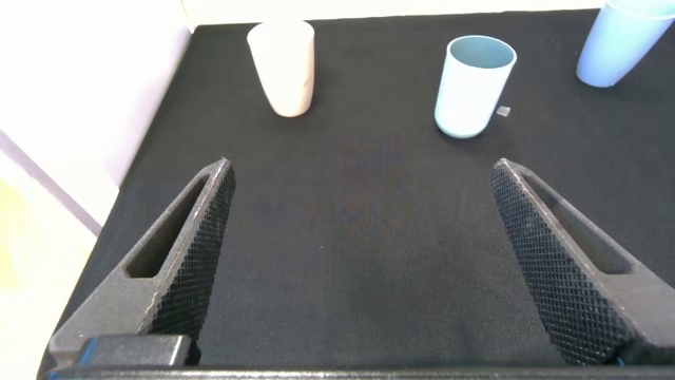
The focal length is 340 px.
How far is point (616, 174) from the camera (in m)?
0.376
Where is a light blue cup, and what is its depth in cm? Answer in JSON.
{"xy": [634, 21], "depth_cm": 40.0}
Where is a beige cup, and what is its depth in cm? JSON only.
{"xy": [280, 38], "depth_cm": 42.7}
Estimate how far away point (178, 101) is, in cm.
50.7
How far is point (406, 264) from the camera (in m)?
0.319
